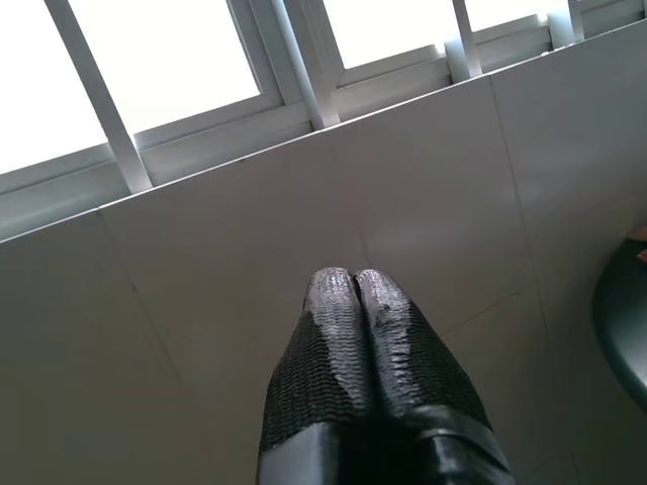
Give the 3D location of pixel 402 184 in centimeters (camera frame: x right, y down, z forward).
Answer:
(7.2, -5.5, 38.6)

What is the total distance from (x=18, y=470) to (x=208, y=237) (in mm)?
216

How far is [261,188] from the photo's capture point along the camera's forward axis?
0.337 m

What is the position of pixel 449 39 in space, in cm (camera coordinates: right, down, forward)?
(14.1, -23.4, 46.8)

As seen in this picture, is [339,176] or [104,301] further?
[339,176]

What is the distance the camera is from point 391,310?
73 millimetres

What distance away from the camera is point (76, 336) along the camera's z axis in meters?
0.302

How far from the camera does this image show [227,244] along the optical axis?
33.3 cm

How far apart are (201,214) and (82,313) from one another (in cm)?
11.3

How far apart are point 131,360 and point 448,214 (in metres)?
0.312

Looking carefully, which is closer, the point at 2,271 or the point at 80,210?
the point at 2,271

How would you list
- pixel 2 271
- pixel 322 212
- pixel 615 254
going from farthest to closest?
1. pixel 615 254
2. pixel 322 212
3. pixel 2 271

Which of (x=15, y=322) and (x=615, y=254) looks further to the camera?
(x=615, y=254)

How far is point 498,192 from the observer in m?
0.430

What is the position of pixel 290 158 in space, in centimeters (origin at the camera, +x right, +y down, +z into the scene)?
(-3.0, -7.1, 34.4)

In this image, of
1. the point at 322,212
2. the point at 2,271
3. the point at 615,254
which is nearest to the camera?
the point at 2,271

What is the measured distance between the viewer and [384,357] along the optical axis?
2.57 inches

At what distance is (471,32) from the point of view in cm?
45.7

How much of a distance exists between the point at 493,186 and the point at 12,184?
448 mm

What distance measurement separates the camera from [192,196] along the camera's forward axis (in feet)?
1.047

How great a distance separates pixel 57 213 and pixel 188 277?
0.465 feet

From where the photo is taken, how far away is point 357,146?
36.4cm

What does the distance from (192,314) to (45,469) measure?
153 mm
